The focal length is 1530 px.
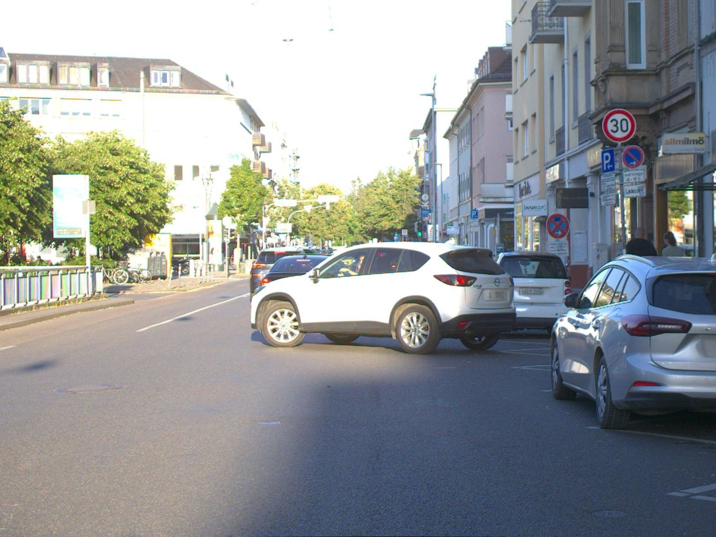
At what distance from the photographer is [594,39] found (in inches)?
1857

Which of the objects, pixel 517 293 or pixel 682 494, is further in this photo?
pixel 517 293

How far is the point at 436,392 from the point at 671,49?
19525 mm

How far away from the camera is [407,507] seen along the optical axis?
8.92m

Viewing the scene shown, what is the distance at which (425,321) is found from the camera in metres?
22.8

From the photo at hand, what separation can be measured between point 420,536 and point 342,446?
3.76 metres

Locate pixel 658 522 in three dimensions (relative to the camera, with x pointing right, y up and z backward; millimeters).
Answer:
(1665, -1398, -8476)

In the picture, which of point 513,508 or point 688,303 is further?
point 688,303

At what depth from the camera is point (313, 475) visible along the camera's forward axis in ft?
33.2

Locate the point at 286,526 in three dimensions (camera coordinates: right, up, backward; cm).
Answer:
(-38, -139, -829)

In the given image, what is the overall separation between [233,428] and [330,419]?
101 cm

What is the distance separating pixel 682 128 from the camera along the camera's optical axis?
3244 centimetres

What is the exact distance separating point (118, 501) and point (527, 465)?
311 cm

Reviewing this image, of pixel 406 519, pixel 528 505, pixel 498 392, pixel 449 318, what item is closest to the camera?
pixel 406 519

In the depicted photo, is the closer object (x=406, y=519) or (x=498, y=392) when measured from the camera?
(x=406, y=519)

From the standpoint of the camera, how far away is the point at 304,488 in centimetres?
950

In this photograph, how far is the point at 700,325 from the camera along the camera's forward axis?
467 inches

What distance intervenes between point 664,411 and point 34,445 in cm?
499

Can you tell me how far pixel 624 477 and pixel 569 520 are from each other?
1.69m

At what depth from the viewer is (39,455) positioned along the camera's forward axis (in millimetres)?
11196

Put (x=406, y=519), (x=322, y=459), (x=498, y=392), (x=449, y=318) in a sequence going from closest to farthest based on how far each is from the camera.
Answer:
(x=406, y=519)
(x=322, y=459)
(x=498, y=392)
(x=449, y=318)

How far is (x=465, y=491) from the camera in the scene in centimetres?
952

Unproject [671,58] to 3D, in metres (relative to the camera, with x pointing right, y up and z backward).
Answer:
(6.90, 4.59, -33.70)
